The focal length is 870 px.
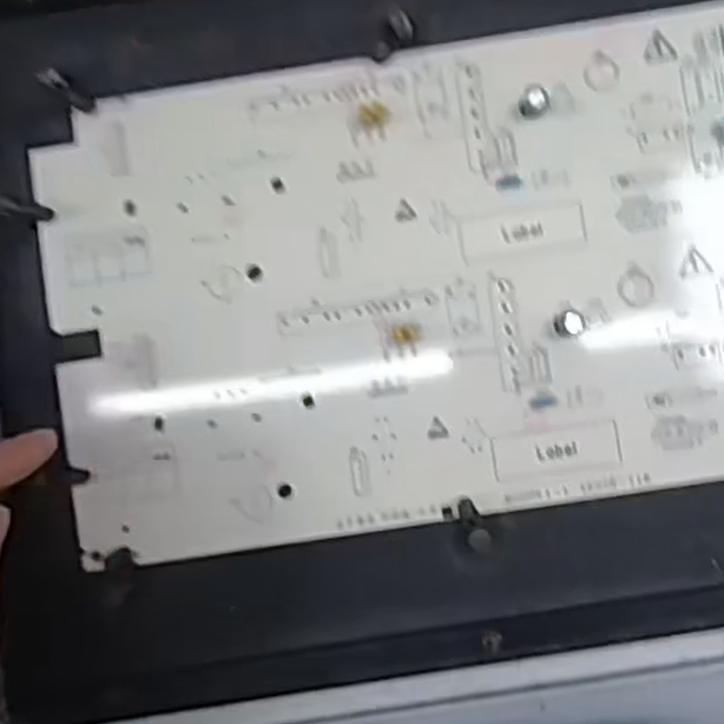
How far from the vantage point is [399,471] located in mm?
329

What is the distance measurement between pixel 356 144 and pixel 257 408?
0.106 meters

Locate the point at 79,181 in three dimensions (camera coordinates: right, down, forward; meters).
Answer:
(-0.106, -0.069, 0.343)

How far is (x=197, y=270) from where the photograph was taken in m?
0.337

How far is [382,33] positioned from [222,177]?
81 millimetres

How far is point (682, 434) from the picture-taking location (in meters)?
0.314

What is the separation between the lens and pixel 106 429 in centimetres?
34.2

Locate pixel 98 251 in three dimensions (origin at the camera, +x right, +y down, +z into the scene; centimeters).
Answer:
(-9.8, -4.2, 34.1)

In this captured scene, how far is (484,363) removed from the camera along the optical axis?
1.061ft

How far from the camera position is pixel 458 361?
0.325 meters

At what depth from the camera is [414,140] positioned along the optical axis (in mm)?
328

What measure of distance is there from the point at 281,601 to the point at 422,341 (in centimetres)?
11.0

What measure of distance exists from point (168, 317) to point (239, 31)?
4.40 inches

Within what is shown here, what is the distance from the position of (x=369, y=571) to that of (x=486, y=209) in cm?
14.2

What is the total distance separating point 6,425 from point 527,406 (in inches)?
7.52

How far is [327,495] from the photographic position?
1.087 feet

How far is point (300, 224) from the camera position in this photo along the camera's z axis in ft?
1.093

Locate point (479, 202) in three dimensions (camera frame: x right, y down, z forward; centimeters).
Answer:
(4.4, -6.0, 32.4)
